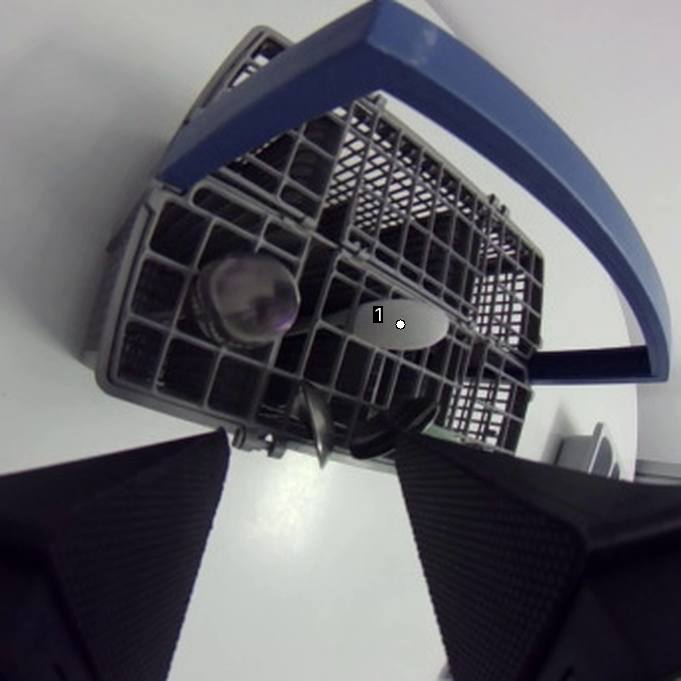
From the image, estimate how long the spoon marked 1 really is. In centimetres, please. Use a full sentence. The span of the spoon marked 1 along its longest direction is 4.3 cm.
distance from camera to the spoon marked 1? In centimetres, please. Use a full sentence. The spoon marked 1 sits 15.3 cm from the camera.
